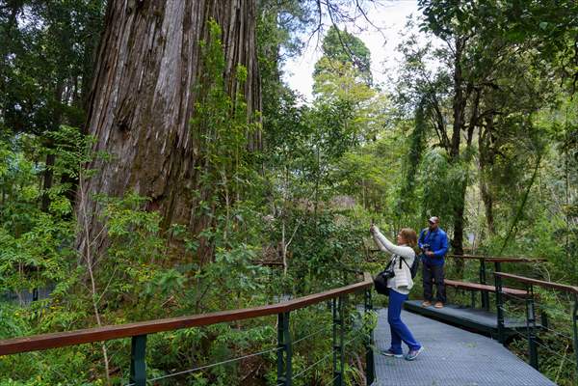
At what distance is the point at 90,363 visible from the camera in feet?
7.57

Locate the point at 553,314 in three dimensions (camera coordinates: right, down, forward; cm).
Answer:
(329, 150, 525)

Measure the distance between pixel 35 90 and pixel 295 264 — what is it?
7277mm

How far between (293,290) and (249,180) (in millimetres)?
1966

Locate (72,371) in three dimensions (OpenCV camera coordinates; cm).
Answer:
(-105, 87, 205)

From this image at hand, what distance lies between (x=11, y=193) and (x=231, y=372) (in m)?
1.79

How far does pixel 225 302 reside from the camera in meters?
2.92

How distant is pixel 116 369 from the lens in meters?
2.48

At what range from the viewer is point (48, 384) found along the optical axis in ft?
5.48

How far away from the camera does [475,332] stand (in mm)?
6223

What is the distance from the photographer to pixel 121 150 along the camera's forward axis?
146 inches

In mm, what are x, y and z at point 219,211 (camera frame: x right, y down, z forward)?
(-481, 129, 2904)

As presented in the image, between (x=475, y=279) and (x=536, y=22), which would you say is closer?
(x=536, y=22)

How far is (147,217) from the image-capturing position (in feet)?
8.00

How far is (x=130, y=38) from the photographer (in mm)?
4070

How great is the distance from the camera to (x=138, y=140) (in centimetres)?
370

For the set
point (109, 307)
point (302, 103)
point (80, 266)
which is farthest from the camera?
point (302, 103)

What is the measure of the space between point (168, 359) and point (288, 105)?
407 centimetres

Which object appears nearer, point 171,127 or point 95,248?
point 95,248

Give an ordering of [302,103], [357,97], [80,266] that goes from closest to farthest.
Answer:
1. [80,266]
2. [302,103]
3. [357,97]

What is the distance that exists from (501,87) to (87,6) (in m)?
9.55

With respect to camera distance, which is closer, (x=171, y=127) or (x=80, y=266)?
(x=80, y=266)

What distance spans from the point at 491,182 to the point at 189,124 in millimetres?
10093
